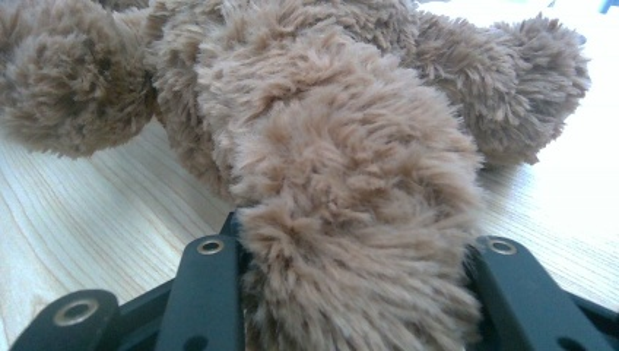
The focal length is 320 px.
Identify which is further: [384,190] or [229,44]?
[229,44]

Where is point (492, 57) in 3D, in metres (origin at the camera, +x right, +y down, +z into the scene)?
(0.070, -0.045, 0.121)

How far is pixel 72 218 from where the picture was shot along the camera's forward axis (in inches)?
7.05

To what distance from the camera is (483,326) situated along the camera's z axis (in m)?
0.063

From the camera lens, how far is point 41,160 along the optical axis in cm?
22.1

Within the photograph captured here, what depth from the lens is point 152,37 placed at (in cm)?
12.3

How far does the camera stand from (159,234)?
16.6cm

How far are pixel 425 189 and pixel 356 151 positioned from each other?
0.056 ft

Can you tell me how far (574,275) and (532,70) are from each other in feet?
0.287

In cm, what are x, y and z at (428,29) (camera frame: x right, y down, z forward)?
(4.7, -5.7, 12.5)

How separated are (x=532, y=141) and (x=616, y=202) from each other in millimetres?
72

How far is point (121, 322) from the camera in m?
0.061

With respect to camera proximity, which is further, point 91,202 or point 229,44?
point 91,202

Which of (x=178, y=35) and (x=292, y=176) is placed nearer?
(x=292, y=176)

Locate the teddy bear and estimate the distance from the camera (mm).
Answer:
[351, 242], 66 mm

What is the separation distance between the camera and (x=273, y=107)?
8.0 cm

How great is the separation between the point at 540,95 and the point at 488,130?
0.87 inches

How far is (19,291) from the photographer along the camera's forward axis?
0.487 ft
